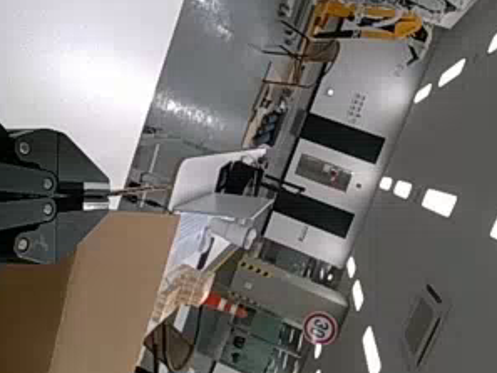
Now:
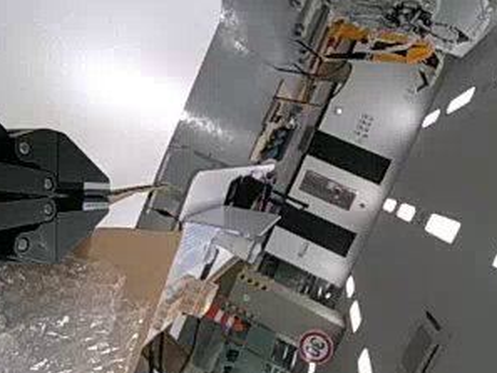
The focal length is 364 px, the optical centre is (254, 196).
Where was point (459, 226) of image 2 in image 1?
[455, 199]
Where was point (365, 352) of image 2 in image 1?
[369, 329]
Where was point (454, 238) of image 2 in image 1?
[451, 211]
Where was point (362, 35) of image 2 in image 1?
[348, 12]
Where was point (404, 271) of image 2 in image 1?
[403, 248]
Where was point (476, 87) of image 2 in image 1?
[466, 58]
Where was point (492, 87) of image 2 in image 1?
[483, 57]
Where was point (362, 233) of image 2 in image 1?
[360, 213]
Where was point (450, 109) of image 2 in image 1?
[442, 82]
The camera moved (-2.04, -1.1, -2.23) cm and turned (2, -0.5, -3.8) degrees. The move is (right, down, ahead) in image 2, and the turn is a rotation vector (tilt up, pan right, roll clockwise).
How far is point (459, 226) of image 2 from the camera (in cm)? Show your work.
Match in image 1: (455, 199)
Lens distortion: small
With the camera's turn undone = (455, 199) rotated by (-2, 0.5, 3.8) degrees = (458, 225)
Shift in x = 458 - 459 = -1 px, too small to triangulate
Estimated depth ~ 453.6 cm
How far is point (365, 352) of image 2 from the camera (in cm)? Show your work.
Match in image 1: (369, 329)
Lens distortion: small
With the camera's turn undone = (369, 329) rotated by (-2, 0.5, 3.8) degrees = (364, 352)
Shift in x = 364 - 365 = -1 px, too small to triangulate
Estimated depth ~ 579.7 cm
